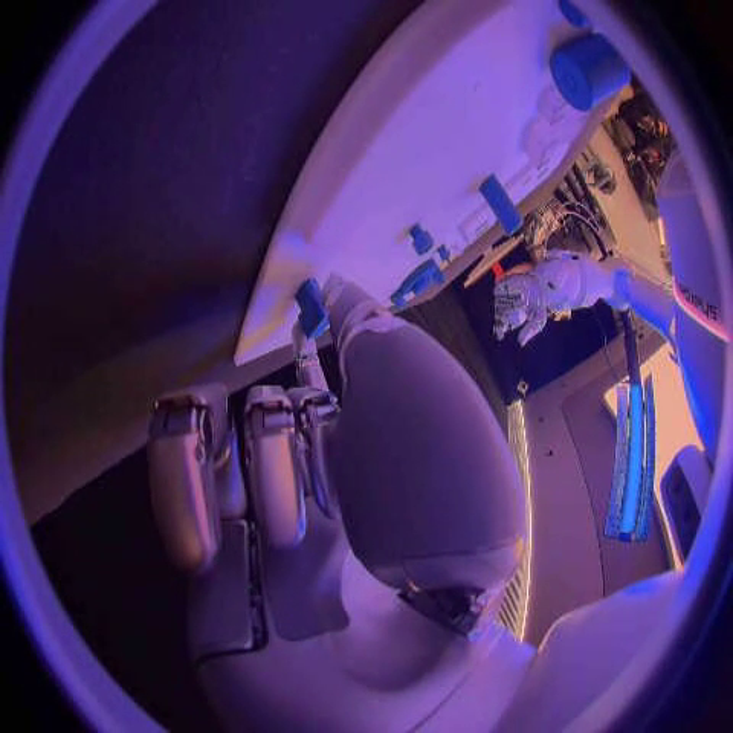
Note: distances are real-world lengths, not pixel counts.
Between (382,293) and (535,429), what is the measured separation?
8.310 ft

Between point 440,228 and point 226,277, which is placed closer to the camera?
point 226,277

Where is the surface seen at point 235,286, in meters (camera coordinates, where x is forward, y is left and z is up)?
(0.097, 0.068, 0.035)

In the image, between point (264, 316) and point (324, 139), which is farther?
point (264, 316)

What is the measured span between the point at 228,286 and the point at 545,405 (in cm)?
293.1

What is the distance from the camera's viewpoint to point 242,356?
0.15 metres

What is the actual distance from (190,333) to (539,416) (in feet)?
9.35

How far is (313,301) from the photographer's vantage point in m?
0.12

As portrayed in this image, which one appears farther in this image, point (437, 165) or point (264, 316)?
point (264, 316)

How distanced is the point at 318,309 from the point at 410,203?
0.07 m

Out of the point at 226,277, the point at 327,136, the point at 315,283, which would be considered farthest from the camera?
the point at 315,283

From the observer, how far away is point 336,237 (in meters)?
0.09

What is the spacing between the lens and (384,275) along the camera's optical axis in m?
0.20

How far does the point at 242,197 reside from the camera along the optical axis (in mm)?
62

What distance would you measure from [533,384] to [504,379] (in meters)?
0.41

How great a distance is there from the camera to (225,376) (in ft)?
0.56

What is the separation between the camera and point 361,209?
0.261ft

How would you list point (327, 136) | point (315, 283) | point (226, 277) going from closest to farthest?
point (327, 136) < point (226, 277) < point (315, 283)

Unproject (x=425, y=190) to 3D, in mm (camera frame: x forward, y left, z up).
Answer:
(90, -33, 73)

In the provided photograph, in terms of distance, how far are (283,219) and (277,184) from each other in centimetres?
1.4

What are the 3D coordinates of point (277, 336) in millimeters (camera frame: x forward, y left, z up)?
(168, 72, 20)

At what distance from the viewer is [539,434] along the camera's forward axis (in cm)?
170.4

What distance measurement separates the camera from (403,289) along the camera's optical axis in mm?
279
